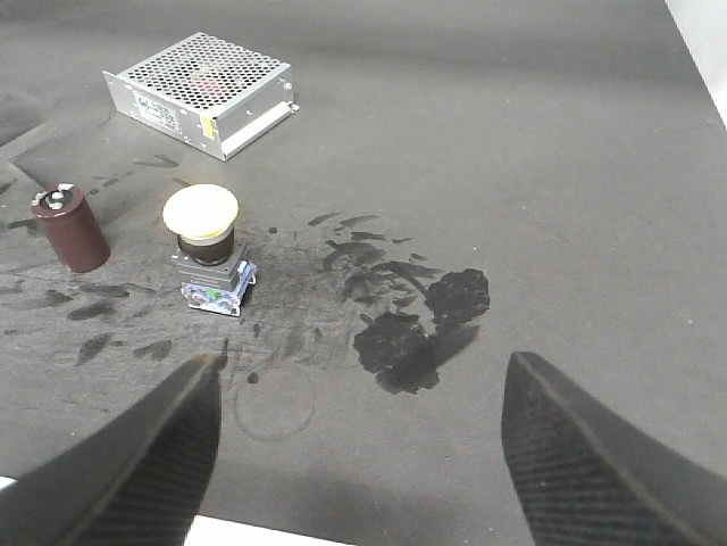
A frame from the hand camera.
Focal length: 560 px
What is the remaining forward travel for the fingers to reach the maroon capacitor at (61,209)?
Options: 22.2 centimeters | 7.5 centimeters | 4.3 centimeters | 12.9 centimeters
22.2 centimeters

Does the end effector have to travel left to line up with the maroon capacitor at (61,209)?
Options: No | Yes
Yes

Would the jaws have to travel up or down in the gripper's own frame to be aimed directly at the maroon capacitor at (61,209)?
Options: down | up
down

